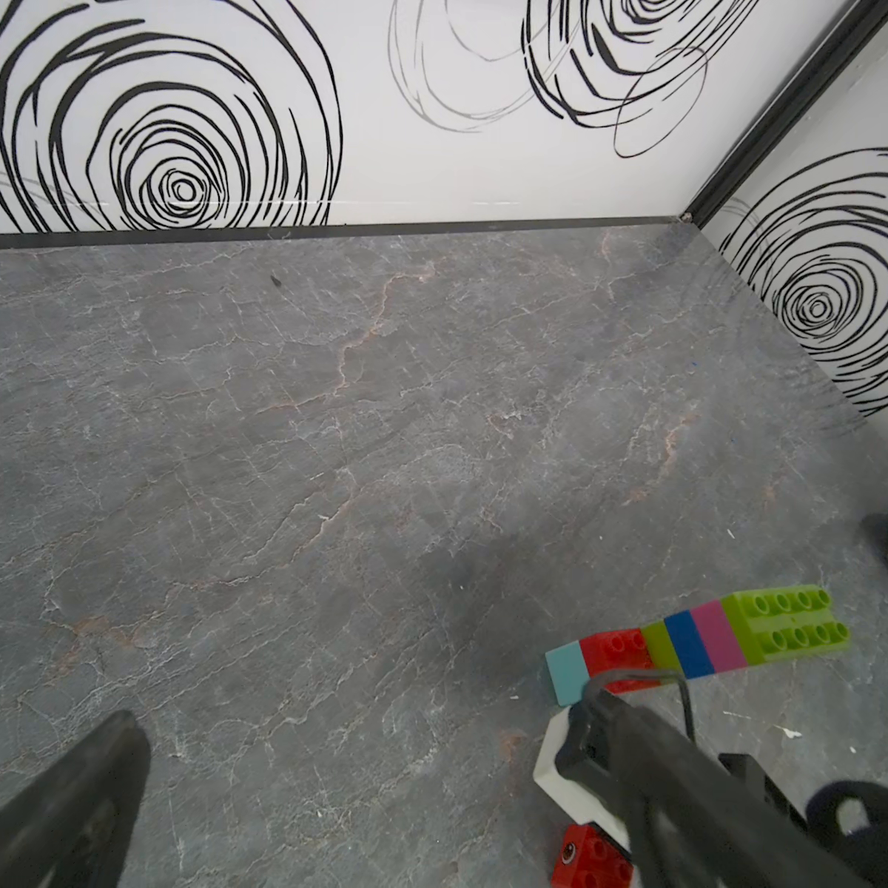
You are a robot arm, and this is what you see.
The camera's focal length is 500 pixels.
- What is the two-direction offset between the gripper axis and the red lego brick near 587,857 in centimetres?
- Move 11.4 centimeters right and 22.1 centimeters down.
- Is the red lego brick near 587,857 beyond where the jaws end up after a 4 centimeters advance along their pointing direction?
- yes
- Please find the distance between the part-built giraffe near 694,646 and the gripper's fingertips. Report lengths in centimetres.
- 25.1 centimeters.
